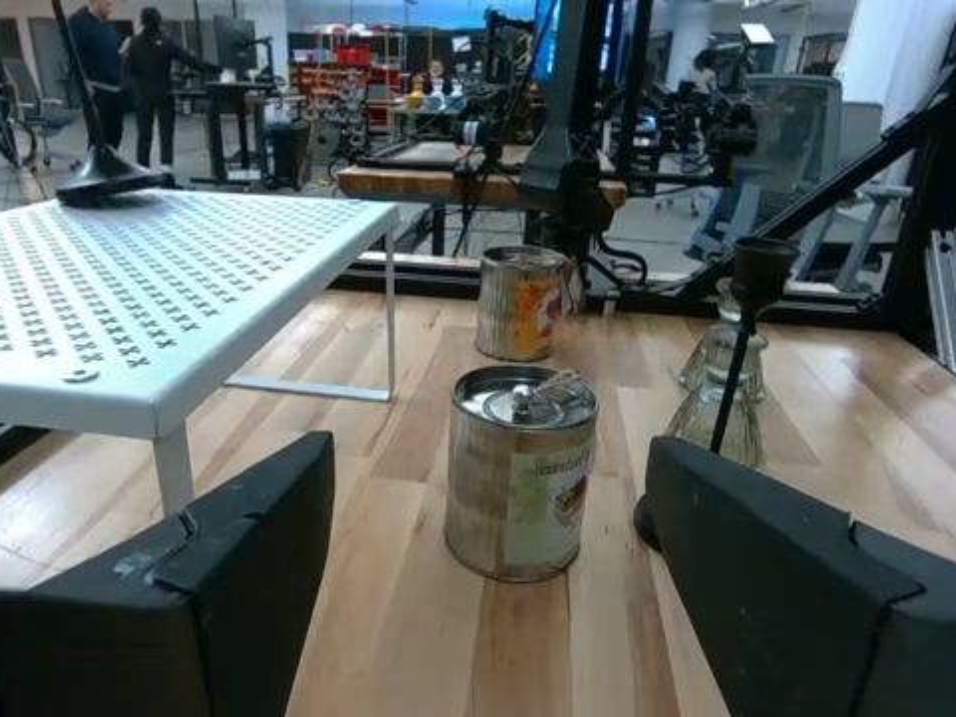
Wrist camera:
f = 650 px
In a sideways sweep starting at the far right edge of the camera view, does the gripper line up with the black candlestick before or after its current spot?
=> Before
Which of the gripper's sides, left or right, faces away from the black candlestick from the wrist camera's view?
=> Left
